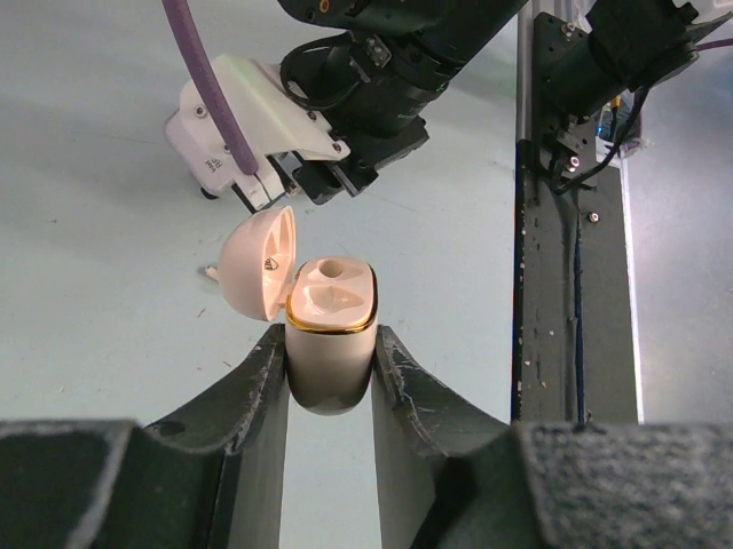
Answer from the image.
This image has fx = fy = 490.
The actual distance between pixel [190, 434] and pixel [282, 411] is close to 4.7 centimeters.
The depth at pixel [115, 53] is 34.4 centimeters.
Measured from the camera, pixel [190, 434] is 7.2 centimeters away.
From the lens, pixel [282, 411] is about 11.7 centimeters away.
distance from pixel [356, 251] to pixel [103, 65] is roughly 22.5 centimeters
